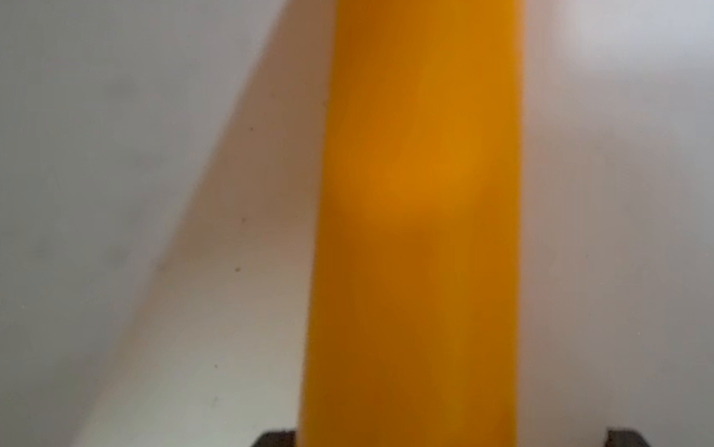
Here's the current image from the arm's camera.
Is the gap between the camera and the spot at (579, 92) smaller than 160mm?
=> Yes
How far from the camera would you say the spot at (311, 422) is?
=> 81mm
Please give distance of the spot at (668, 16) from the spot at (606, 94).
=> 18mm
